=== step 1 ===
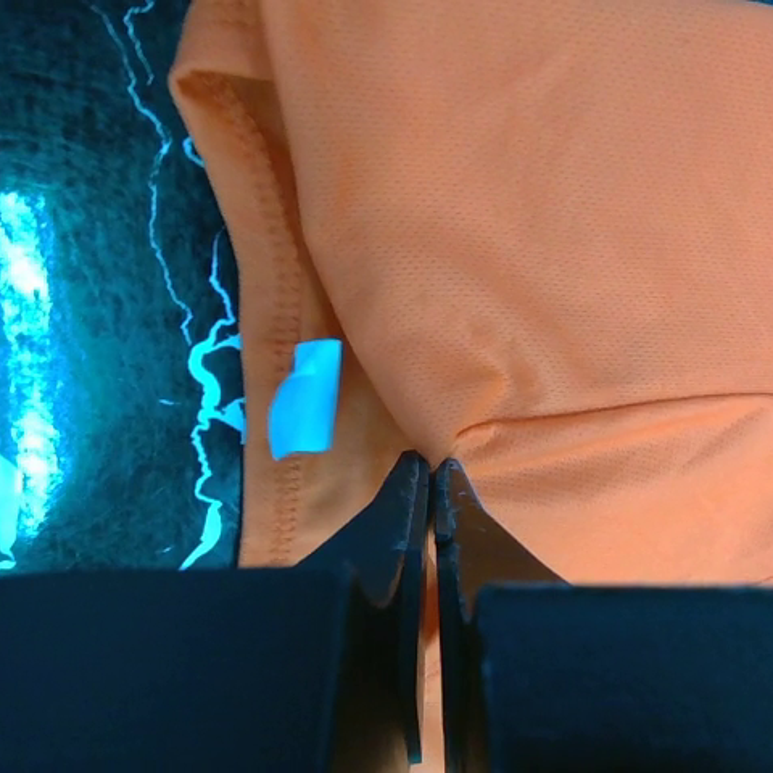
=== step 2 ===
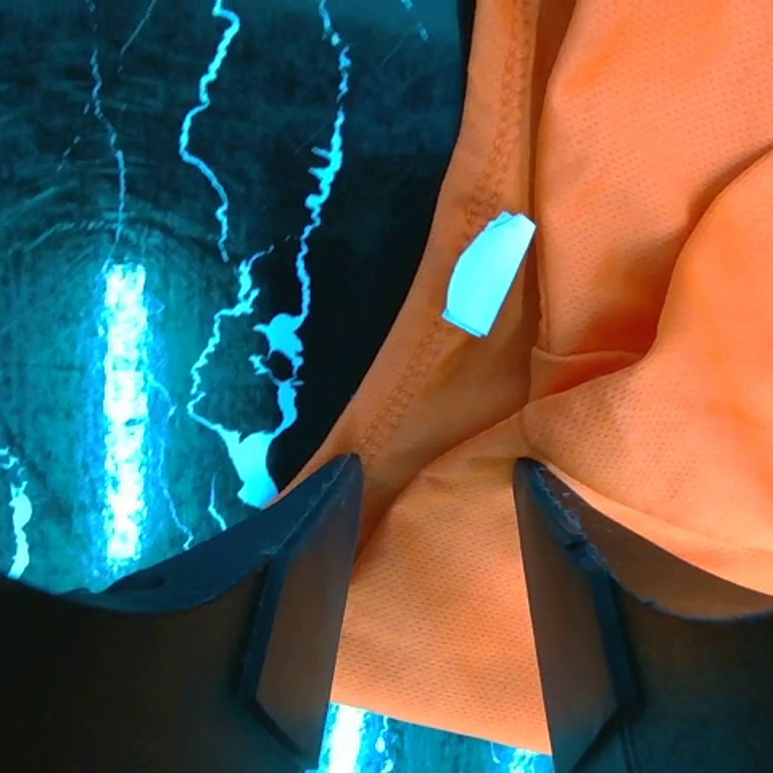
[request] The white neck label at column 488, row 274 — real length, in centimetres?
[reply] Roughly 2.6 cm
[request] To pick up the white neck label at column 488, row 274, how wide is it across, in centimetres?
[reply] Roughly 1.2 cm
